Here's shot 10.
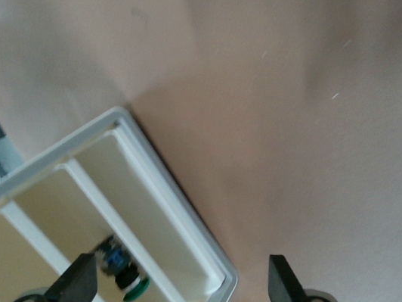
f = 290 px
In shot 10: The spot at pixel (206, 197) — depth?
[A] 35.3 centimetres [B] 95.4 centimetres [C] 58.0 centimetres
[A]
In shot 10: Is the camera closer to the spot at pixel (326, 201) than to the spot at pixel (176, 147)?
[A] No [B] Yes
[B]
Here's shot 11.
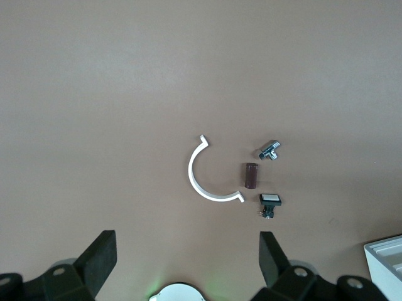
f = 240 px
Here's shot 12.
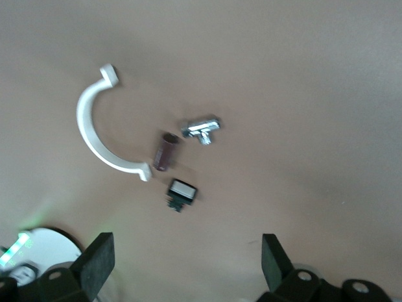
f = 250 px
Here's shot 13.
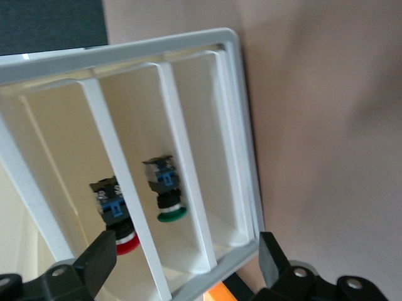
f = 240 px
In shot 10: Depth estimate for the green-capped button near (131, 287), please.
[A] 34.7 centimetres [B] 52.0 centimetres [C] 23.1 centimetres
[A]
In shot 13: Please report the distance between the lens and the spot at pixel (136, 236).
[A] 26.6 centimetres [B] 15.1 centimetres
[A]
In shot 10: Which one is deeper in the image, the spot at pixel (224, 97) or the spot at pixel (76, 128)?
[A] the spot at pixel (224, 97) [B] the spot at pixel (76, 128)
[B]
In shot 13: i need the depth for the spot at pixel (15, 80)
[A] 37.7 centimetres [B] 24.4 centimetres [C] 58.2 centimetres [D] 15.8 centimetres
[D]
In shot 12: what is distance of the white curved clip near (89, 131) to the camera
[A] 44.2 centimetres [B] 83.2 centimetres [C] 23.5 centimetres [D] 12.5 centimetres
[A]
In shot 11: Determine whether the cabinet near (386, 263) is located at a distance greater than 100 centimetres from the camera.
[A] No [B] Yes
[A]
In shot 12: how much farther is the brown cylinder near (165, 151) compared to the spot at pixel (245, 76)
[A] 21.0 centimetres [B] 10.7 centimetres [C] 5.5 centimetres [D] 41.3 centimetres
[C]
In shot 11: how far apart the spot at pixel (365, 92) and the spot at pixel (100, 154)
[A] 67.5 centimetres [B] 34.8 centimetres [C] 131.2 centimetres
[A]
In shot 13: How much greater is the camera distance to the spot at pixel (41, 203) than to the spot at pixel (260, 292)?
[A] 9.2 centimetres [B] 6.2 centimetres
[A]
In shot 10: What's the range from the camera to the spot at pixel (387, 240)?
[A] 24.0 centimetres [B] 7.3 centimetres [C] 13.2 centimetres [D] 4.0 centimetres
[A]
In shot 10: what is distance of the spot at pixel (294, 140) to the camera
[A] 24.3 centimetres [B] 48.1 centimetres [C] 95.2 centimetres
[A]
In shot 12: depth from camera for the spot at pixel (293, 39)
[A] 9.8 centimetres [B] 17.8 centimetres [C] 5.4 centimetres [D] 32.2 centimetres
[D]
